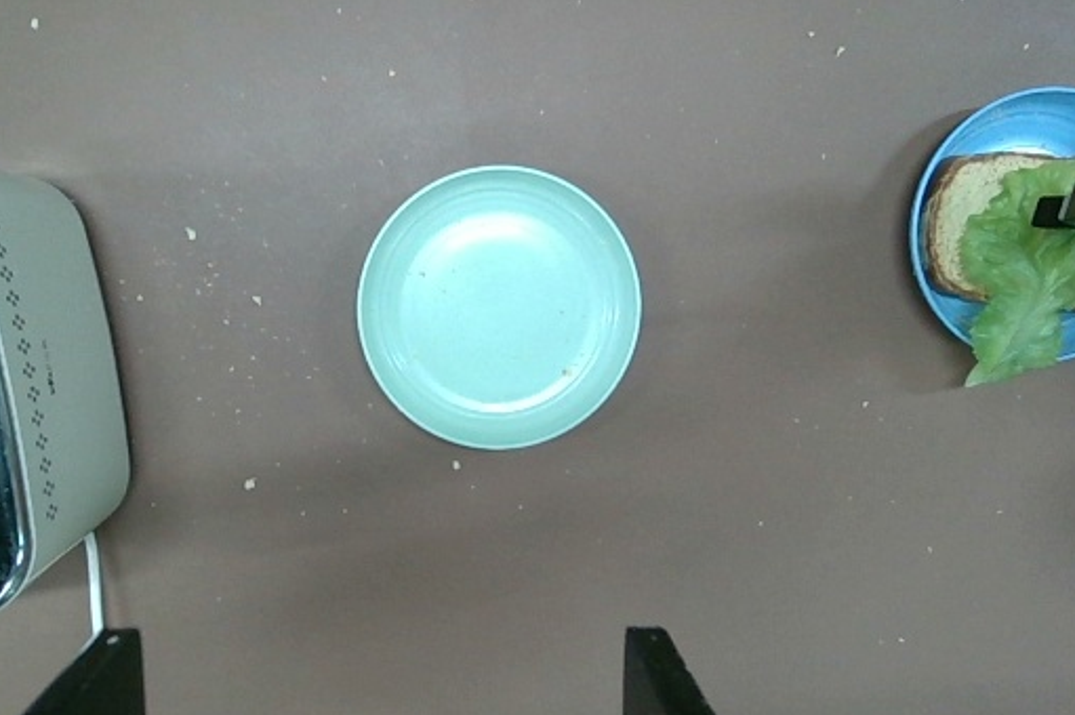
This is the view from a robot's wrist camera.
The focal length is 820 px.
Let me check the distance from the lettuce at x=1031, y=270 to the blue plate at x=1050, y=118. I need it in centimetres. About 16.6 centimetres.
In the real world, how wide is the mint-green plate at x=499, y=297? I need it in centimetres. Somewhere near 20.0 centimetres.
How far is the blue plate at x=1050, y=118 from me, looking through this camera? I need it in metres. Estimated at 0.590 metres.
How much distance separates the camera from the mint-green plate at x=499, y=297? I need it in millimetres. It's roughly 588 millimetres from the lens.
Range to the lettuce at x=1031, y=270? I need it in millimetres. Roughly 502 millimetres from the viewpoint.
